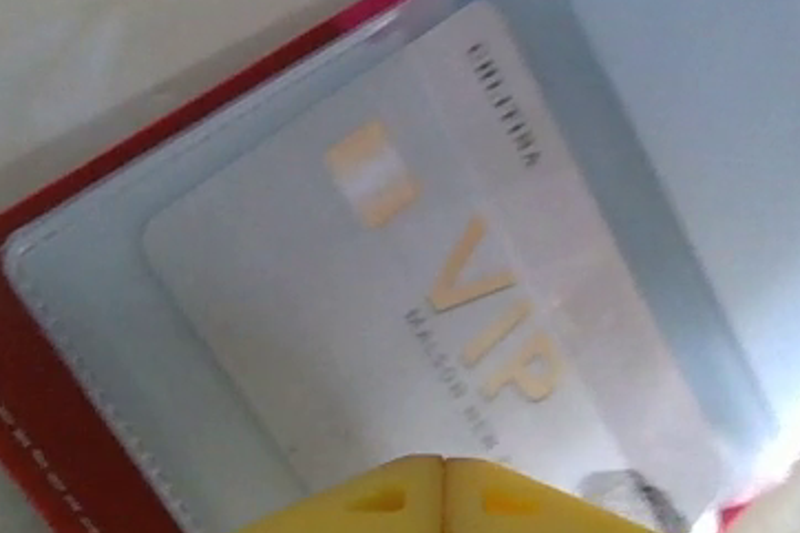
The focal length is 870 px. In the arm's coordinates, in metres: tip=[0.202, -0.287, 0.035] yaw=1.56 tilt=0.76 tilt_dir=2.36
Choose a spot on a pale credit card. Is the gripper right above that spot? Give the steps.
Pale credit card: pixel (403, 279)
Going straight down, the gripper lands at: (351, 461)
Error right in the picture ≈ 0.001 m
Error up in the picture ≈ 0.024 m
Picture right, in the arm's axes = (cos(yaw), sin(yaw)) = (cos(1.56), sin(1.56)) = (0.011, 1.000)
Picture up, in the arm's axes = (-sin(yaw), cos(yaw)) = (-1.000, 0.011)
Move = error right * picture right + error up * picture up = 0.001 * (0.011, 1.000) + 0.024 * (-1.000, 0.011) = (-0.024, 0.001) m
New position = tip + move = (0.202, -0.287) + (-0.024, 0.001) = (0.178, -0.286) m
Length of the move = sqrt((-0.024)^2 + 0.001^2) = 0.024 m
Lined up (within 0.02 m)? 0.024 >= 0.02, so no
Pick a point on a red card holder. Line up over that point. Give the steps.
Red card holder: pixel (56, 416)
Going straight down, the gripper lands at: (351, 461)
Error right in the picture ≈ -0.036 m
Error up in the picture ≈ 0.010 m
Picture right, in the arm's axes = (cos(yaw), sin(yaw)) = (cos(1.56), sin(1.56)) = (0.011, 1.000)
Picture up, in the arm's axes = (-sin(yaw), cos(yaw)) = (-1.000, 0.011)
Move = error right * picture right + error up * picture up = -0.036 * (0.011, 1.000) + 0.010 * (-1.000, 0.011) = (-0.010, -0.036) m
New position = tip + move = (0.202, -0.287) + (-0.010, -0.036) = (0.192, -0.323) m
Length of the move = sqrt((-0.010)^2 + (-0.036)^2) = 0.037 m
Lined up before moving (within 0.02 m)? 0.037 >= 0.02, so no
